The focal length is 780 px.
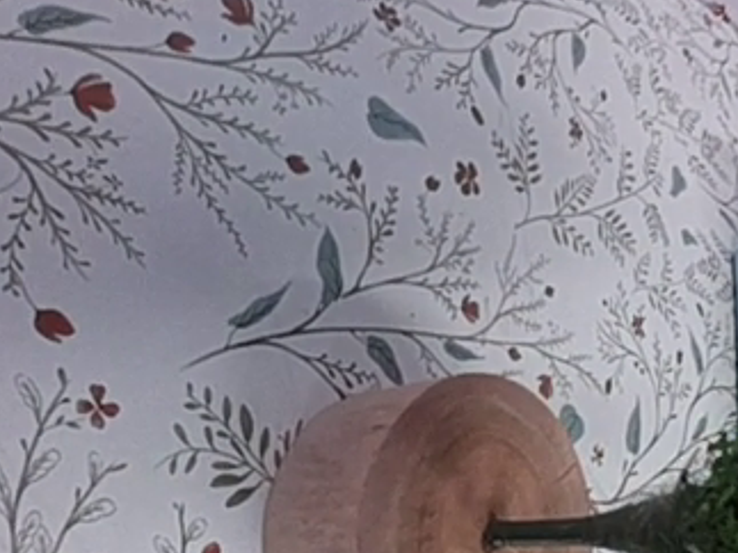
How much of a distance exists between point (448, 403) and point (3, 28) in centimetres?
18.1

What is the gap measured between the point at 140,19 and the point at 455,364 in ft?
0.585

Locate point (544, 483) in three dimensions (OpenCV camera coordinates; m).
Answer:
(0.059, 0.071, 0.254)

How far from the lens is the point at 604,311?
390 mm

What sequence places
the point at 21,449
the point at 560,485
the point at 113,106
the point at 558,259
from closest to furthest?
the point at 21,449, the point at 113,106, the point at 560,485, the point at 558,259

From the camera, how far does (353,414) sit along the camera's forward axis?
0.788 feet

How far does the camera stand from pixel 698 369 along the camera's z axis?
0.448 meters

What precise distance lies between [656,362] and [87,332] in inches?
12.45

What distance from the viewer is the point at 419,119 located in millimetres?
332

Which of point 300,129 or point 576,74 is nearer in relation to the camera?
point 300,129

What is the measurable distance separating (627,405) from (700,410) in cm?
8.7

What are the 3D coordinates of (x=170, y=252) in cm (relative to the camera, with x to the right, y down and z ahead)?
(-6.3, -0.7, 24.1)

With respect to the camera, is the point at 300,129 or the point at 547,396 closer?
the point at 300,129

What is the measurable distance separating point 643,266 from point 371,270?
0.209 m

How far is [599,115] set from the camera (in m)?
0.440

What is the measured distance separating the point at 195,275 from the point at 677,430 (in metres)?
0.298

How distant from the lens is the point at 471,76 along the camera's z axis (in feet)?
1.199

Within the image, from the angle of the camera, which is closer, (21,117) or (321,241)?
(21,117)

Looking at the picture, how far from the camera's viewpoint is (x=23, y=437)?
19.7 centimetres

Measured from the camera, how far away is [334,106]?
0.302 meters

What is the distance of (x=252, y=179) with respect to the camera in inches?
10.53

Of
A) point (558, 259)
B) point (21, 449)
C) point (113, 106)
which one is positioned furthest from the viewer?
point (558, 259)

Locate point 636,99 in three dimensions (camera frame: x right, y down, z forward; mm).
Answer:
(174, -116, 480)
